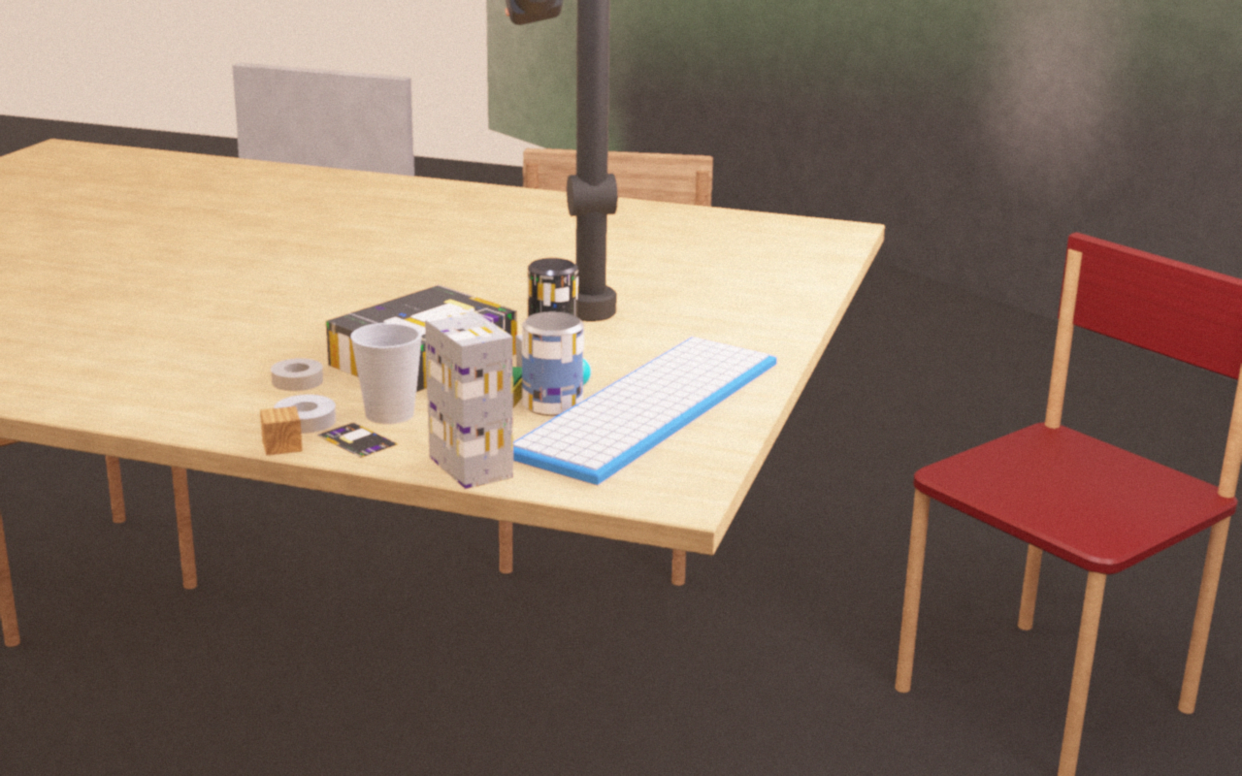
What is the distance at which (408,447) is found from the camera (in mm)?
1803

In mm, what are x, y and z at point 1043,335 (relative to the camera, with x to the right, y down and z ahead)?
(1318, -165, 4891)

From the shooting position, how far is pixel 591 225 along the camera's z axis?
2.159m

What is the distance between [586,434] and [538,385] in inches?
4.29

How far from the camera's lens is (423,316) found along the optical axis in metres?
2.026

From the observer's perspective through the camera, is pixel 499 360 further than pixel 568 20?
No

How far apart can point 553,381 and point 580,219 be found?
367 mm

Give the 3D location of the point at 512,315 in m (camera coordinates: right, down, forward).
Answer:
(-0.142, -0.095, 2.053)

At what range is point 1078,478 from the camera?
2.875 m

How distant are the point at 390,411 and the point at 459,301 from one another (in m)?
0.277

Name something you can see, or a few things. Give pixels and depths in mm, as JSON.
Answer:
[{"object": "cup", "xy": [387, 370], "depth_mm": 1826}, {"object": "box", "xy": [470, 399], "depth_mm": 1669}]

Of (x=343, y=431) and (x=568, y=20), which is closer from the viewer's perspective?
(x=343, y=431)

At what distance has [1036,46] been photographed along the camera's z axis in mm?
4832

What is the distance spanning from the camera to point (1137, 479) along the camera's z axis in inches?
113.22

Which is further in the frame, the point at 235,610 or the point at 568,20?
the point at 568,20

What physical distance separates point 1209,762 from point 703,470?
5.164 ft

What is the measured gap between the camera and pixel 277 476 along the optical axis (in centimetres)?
177.3

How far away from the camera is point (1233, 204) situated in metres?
4.439
